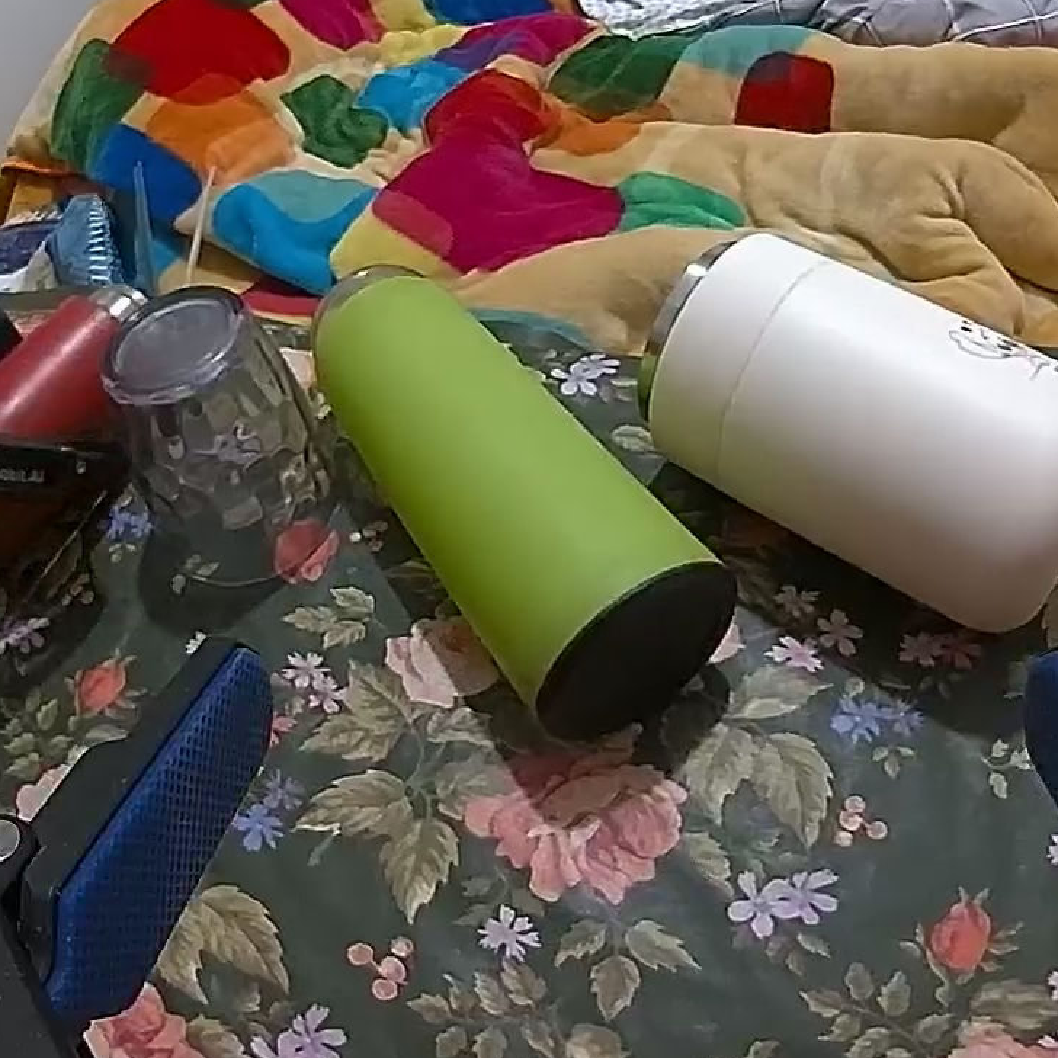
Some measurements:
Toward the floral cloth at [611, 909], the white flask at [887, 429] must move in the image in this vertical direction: down.
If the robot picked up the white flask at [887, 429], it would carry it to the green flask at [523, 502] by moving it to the left in the frame.
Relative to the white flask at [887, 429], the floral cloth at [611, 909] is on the left in the image.
